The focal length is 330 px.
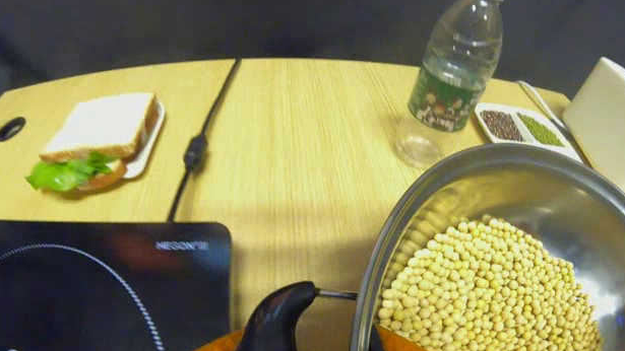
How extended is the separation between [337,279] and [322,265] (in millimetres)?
17

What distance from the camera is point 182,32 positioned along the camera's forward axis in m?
0.430

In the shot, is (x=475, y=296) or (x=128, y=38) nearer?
(x=475, y=296)

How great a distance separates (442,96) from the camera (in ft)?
0.844

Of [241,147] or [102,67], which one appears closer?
[241,147]

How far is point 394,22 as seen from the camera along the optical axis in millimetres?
449

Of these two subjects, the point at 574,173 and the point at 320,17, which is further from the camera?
the point at 320,17

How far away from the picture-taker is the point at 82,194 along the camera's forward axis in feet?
0.829

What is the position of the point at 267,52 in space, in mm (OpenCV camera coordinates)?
(-70, -225, 482)

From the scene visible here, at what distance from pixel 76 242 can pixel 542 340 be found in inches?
12.90

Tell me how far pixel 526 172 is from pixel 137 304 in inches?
10.29

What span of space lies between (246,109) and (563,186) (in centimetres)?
32.9

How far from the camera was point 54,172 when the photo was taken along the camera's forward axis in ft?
0.753

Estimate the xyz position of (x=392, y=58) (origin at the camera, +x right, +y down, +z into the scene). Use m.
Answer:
(0.135, -0.225, 0.503)

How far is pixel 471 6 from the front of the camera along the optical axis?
0.208 m

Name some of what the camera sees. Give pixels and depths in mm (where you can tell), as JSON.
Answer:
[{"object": "black cable", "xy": [195, 146]}, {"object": "water bottle", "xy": [454, 75]}, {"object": "black induction cooktop", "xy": [83, 319], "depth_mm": 140}, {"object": "plate", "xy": [140, 155], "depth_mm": 284}, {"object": "steel pot", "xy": [541, 194], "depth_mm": 192}, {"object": "round wooden table", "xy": [287, 151], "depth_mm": 318}]

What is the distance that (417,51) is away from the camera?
0.492 metres

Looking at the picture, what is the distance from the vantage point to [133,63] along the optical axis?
1.496 ft
